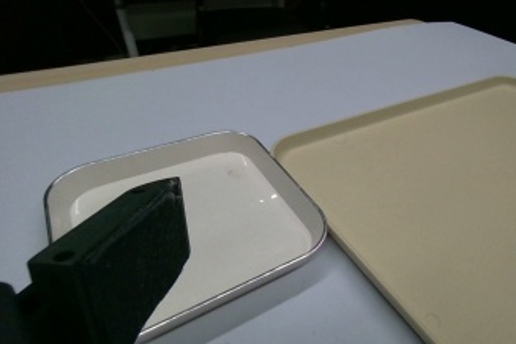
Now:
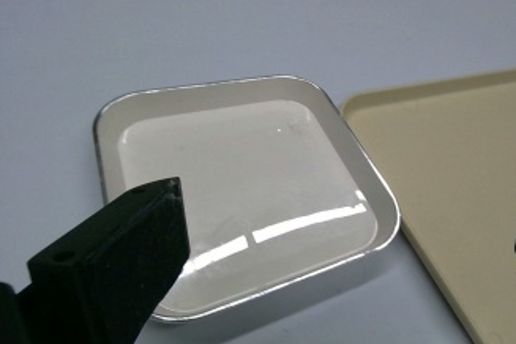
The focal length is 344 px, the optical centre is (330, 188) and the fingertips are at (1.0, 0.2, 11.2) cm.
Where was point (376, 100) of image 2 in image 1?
[305, 138]
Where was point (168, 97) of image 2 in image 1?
[114, 164]
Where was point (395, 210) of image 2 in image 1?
[322, 221]
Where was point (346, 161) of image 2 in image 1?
[280, 192]
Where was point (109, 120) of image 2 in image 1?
[60, 191]
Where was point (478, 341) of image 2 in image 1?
[415, 325]
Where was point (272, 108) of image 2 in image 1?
[211, 160]
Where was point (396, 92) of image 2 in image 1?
[323, 129]
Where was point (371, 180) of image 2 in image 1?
[301, 201]
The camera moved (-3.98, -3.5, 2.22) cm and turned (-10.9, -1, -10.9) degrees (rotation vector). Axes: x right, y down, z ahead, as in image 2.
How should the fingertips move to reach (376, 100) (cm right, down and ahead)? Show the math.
In image 1: (305, 138)
Lens distortion: small
Without the rotation = (305, 138) rotated by (10.9, 1, 10.9) degrees = (327, 65)
Parallax in x = 327 - 376 = -49 px
Pixels from centre = 327 - 330 = -3 px
Depth = (focal length * move right - pixels from centre * move ahead) / parallax = (344 * (-3.98) - (-3) * 2.22) / (-49) = (-1369.12 - (-6.66)) / (-49) = -1362.46 / (-49) = 27.8 cm
Right of the camera = (x - centre x) * depth / focal length = (376 - 330) * 27.8 / 344 = 3.7 cm
Down from the camera = (y - centre y) * depth / focal length = (100 - 188) * 27.8 / 344 = -7.1 cm
From the fingertips = (right, down, depth) - fingertips = (3.7, -7.1, 27.8) - (1.0, 0.2, 11.2) = (2.7, -7.3, 16.6) cm
Between the fingers? no
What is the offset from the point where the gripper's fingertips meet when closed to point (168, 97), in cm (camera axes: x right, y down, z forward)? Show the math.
In image 1: (114, 164)
Lens distortion: small
Without the rotation = (114, 164) rotated by (10.9, 1, 10.9) degrees = (128, 56)
Parallax in y = 56 - 97 = -41 px
Pixels from centre = 56 - 188 = -132 px
Depth = (focal length * move down - pixels from centre * move ahead) / parallax = (344 * (-3.5) - (-132) * 2.22) / (-41) = (-1204 - (-293.04)) / (-41) = -910.96 / (-41) = 22.2 cm
Right of the camera = (x - centre x) * depth / focal length = (168 - 330) * 22.2 / 344 = -10.5 cm
Down from the camera = (y - centre y) * depth / focal length = (97 - 188) * 22.2 / 344 = -5.9 cm
From the fingertips = (right, down, depth) - fingertips = (-10.5, -5.9, 22.2) - (1.0, 0.2, 11.2) = (-11.5, -6.1, 11.0) cm
Between the fingers? no
